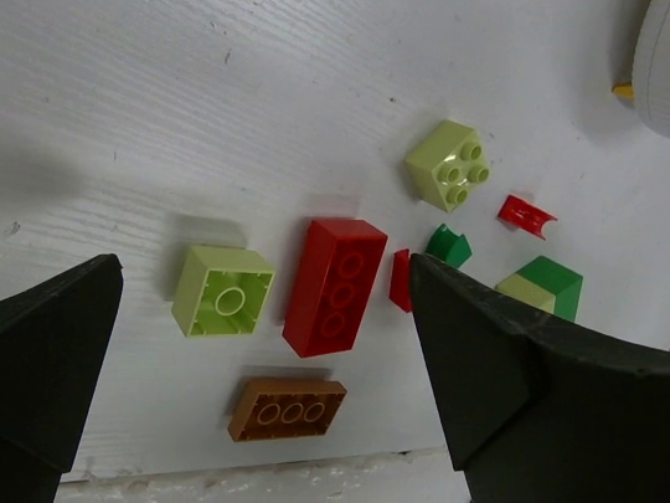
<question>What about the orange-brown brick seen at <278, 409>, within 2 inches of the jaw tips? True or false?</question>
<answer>false</answer>
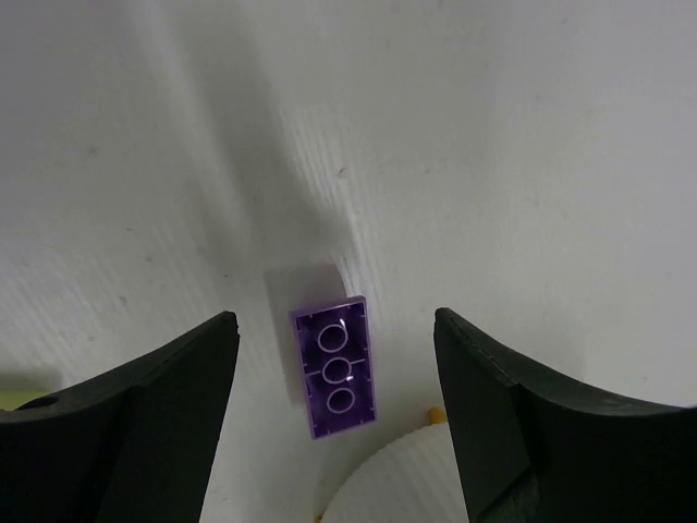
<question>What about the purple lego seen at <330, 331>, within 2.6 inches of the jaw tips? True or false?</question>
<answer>true</answer>
